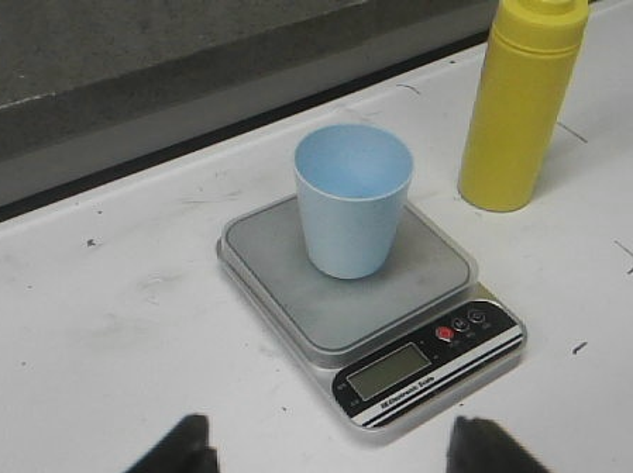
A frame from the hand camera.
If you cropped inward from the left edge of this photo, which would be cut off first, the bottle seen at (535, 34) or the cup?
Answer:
the cup
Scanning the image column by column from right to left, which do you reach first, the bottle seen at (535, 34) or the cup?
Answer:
the bottle
